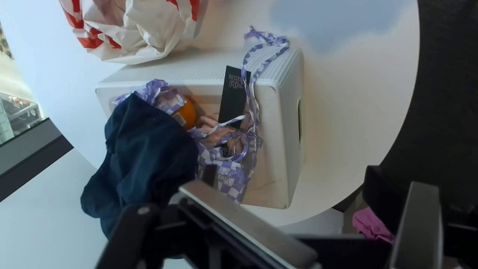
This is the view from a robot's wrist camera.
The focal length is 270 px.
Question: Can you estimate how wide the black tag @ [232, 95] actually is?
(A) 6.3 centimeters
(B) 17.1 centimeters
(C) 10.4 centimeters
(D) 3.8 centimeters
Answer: D

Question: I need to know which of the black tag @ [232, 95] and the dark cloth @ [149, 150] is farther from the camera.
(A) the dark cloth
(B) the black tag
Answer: B

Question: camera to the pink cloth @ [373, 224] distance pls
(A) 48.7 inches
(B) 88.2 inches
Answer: A

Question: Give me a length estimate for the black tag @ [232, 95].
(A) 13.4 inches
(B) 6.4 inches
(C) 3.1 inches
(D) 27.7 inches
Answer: C

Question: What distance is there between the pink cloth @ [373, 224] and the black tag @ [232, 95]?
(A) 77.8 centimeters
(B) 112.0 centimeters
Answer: B

